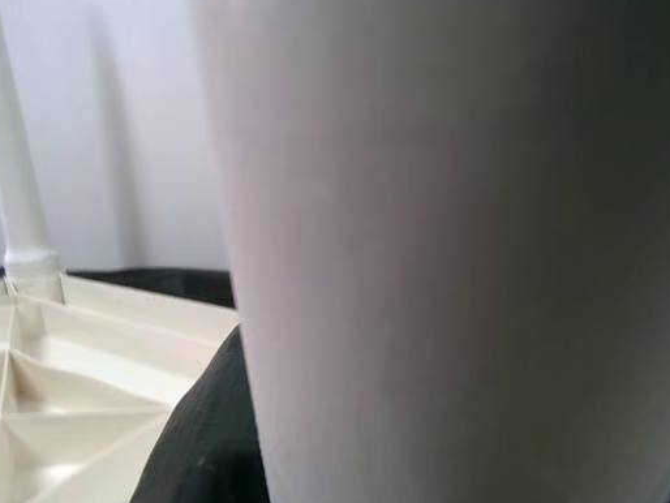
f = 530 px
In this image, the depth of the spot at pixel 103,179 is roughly 642 mm.
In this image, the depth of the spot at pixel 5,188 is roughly 463 mm.
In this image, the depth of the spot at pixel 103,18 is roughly 597 mm.
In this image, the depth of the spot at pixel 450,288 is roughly 47 mm.
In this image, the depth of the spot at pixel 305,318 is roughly 54 mm.
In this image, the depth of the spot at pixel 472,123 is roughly 41 mm.
